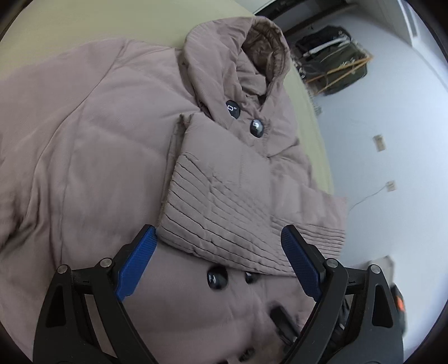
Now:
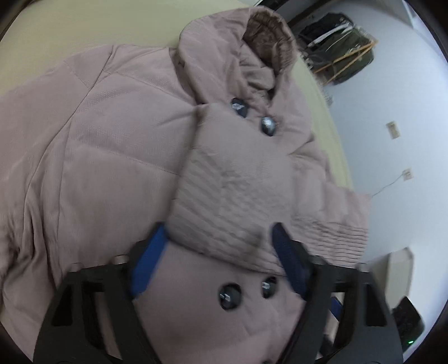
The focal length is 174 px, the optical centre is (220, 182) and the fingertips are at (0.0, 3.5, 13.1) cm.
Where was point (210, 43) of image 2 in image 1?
[213, 47]
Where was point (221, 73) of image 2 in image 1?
[219, 77]
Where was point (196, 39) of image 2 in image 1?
[200, 43]
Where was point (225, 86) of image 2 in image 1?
[222, 89]
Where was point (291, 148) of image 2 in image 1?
[276, 149]
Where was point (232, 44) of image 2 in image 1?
[232, 50]
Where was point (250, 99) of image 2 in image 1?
[243, 103]
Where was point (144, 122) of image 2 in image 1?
[150, 113]
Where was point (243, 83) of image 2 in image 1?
[238, 87]
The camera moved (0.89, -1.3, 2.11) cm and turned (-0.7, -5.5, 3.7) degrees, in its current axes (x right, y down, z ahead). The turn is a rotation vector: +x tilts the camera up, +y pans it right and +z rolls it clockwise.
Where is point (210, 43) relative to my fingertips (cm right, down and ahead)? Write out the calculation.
In image 1: (213, 47)
Lens distortion: too large to triangulate
Depth by eye: about 18.2 cm
Right of the camera: about -1.2 cm
Down from the camera: about -19.2 cm
Offset = (right, down, depth) - fingertips = (-1.2, -19.2, 18.2) - (0.0, 3.5, 13.1) = (-1.2, -22.7, 5.1) cm
Between the fingers? no
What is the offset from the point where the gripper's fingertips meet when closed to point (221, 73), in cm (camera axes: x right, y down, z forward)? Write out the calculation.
In image 1: (219, 77)
Lens distortion: too large to triangulate
Depth by eye: about 18.6 cm
Right of the camera: about 0.1 cm
Down from the camera: about -13.6 cm
Offset = (right, down, depth) - fingertips = (0.1, -13.6, 18.6) - (0.0, 3.5, 13.1) = (0.1, -17.1, 5.5) cm
Between the fingers? no
